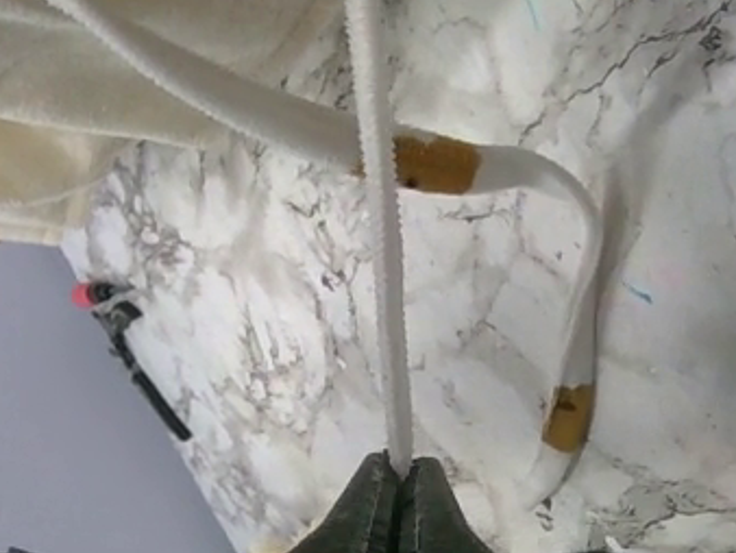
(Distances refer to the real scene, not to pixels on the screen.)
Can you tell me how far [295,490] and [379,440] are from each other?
0.576 ft

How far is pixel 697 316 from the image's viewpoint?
205 millimetres

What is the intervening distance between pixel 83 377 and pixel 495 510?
617mm

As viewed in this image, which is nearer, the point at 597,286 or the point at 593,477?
the point at 597,286

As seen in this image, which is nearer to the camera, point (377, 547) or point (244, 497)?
point (377, 547)

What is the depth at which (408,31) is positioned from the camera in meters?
0.257

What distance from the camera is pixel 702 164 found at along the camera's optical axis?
0.611 feet

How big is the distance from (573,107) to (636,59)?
0.025 m

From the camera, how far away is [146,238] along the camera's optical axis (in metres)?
0.591

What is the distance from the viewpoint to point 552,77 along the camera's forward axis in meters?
0.215

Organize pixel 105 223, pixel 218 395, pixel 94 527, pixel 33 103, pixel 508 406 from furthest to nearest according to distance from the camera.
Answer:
1. pixel 94 527
2. pixel 105 223
3. pixel 218 395
4. pixel 508 406
5. pixel 33 103

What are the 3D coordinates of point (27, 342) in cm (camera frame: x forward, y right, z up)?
(85.7, -33.0, -6.7)

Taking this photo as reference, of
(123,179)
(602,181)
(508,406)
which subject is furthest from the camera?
(123,179)

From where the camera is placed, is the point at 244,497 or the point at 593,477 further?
the point at 244,497

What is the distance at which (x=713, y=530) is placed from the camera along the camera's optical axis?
231mm

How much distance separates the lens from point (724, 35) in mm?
170

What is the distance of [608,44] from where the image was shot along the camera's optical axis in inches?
7.72

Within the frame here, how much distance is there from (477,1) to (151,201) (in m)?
0.356

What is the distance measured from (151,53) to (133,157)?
40.6 cm

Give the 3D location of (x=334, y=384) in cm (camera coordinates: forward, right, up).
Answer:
(42.6, -1.6, -5.4)

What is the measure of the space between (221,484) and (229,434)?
0.398 ft

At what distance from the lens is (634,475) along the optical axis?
9.90 inches

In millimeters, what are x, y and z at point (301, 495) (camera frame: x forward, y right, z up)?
(558, -44, -145)
